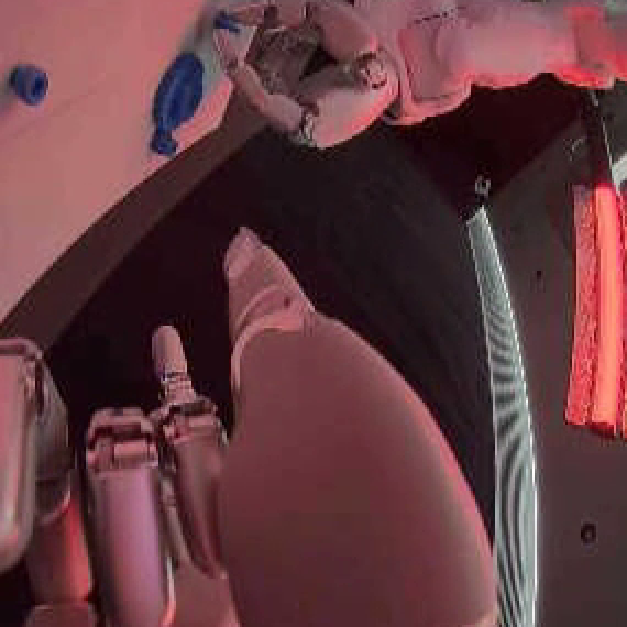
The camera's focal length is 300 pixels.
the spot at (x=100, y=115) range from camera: 15.5 centimetres
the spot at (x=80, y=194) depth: 17.8 centimetres
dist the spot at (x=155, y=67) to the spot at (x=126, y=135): 5.0 centimetres
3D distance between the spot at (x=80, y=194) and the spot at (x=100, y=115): 5.4 centimetres
